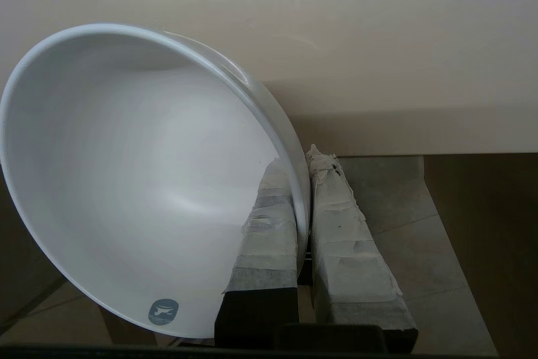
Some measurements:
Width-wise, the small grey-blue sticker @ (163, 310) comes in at 0.5 in.
